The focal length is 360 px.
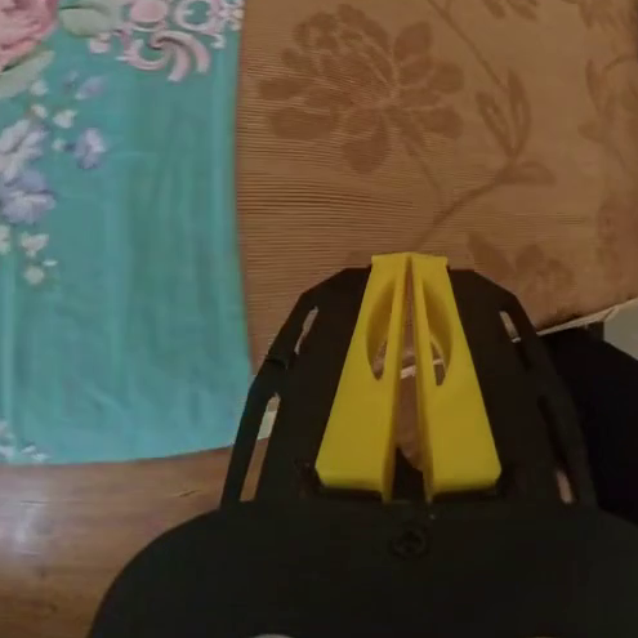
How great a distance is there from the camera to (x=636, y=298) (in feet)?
1.515

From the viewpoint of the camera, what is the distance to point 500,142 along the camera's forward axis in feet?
1.152

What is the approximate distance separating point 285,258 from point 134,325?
0.130 meters

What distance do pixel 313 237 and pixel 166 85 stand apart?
0.179 metres

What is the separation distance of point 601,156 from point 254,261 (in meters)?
0.531

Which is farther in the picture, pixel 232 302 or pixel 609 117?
pixel 609 117

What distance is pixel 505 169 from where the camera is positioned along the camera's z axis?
358 millimetres

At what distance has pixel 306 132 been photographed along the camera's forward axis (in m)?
0.289

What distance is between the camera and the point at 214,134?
26.9cm

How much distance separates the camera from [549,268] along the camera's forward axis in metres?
0.391

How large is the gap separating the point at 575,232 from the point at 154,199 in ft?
1.639

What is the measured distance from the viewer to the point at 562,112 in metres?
0.370

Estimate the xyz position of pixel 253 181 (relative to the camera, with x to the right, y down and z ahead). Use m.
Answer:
(-0.057, -0.108, 0.283)

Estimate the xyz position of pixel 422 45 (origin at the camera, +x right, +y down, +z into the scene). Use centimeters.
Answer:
(9.5, -29.0, 30.6)

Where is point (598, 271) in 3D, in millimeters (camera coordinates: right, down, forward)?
(408, -61, 424)

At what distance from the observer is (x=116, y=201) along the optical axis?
255 mm

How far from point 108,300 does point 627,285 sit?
69.1cm

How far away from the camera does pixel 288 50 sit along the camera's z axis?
272 mm

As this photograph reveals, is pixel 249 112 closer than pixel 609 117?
Yes

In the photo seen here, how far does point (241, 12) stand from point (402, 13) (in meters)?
0.174
